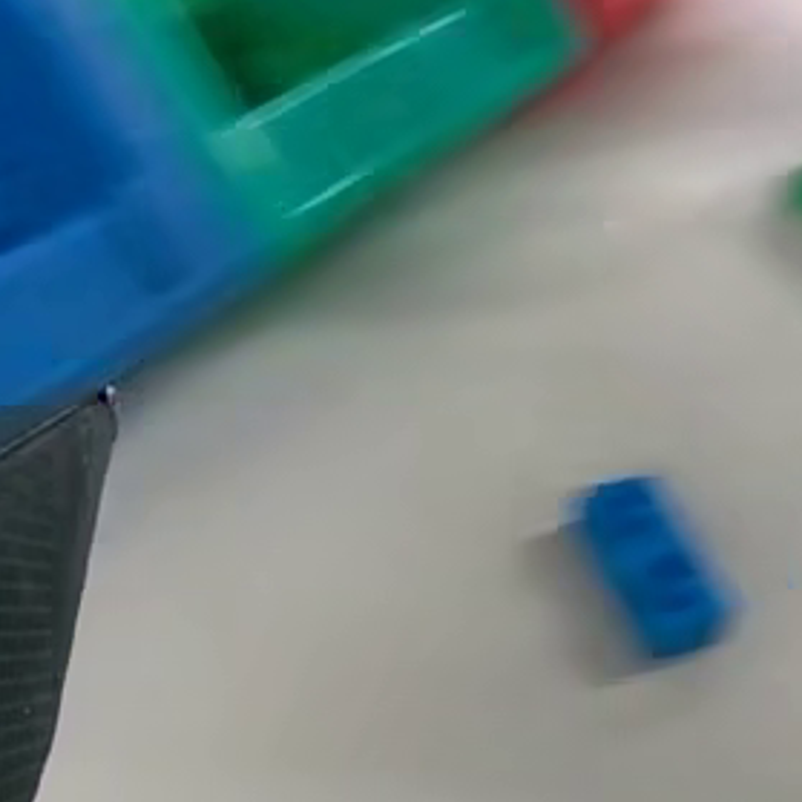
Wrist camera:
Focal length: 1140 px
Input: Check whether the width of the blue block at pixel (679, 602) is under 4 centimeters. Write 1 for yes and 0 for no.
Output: 1
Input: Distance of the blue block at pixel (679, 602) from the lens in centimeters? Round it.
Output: The blue block at pixel (679, 602) lies at roughly 19 centimeters from the camera.
